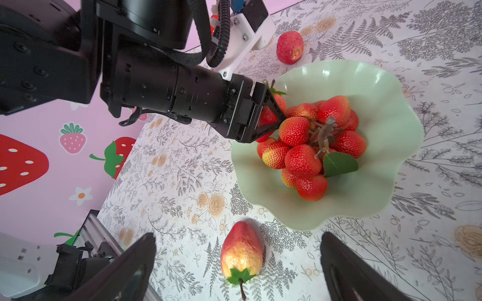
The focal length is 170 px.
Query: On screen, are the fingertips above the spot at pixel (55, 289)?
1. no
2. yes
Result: 2.
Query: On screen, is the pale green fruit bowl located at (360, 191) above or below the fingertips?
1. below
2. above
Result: 2.
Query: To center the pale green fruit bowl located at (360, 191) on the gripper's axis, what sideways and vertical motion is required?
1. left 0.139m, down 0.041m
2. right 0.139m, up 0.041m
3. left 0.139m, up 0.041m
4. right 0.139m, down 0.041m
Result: 4.
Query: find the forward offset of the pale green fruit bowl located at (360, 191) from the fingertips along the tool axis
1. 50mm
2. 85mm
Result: 2.
